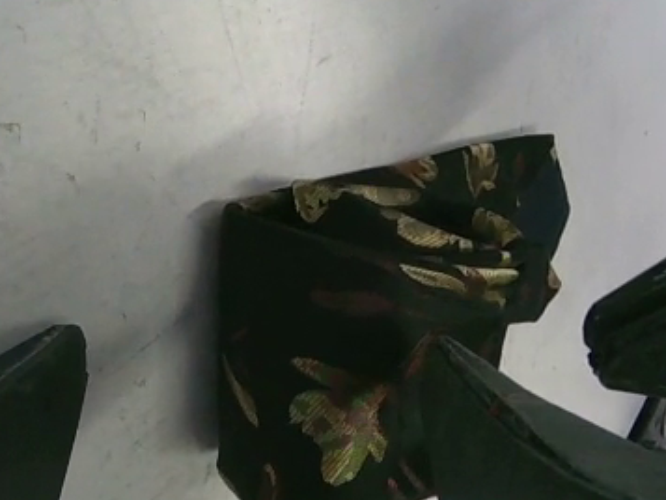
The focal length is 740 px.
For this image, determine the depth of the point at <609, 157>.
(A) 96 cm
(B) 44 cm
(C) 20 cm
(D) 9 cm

B

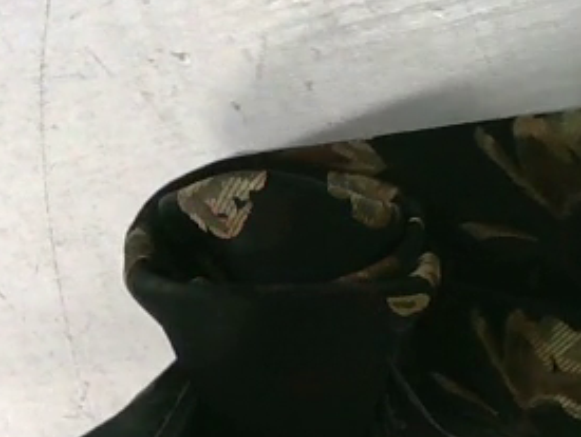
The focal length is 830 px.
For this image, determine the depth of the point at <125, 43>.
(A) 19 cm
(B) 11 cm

A

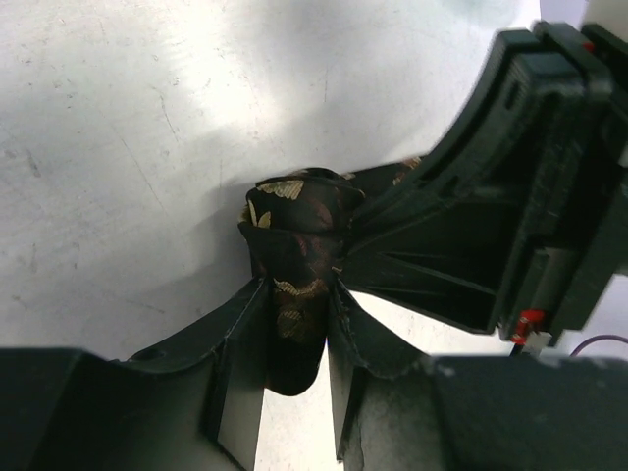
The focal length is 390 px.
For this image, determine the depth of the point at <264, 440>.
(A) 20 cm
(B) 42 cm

A

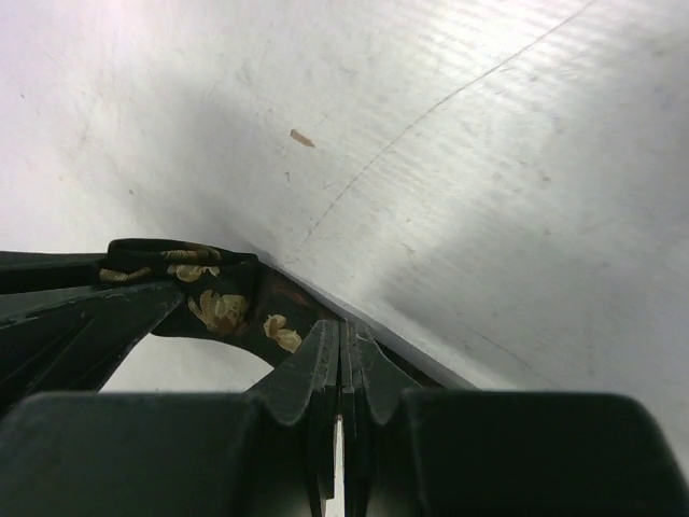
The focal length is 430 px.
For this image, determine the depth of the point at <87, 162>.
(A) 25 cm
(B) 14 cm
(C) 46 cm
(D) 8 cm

A

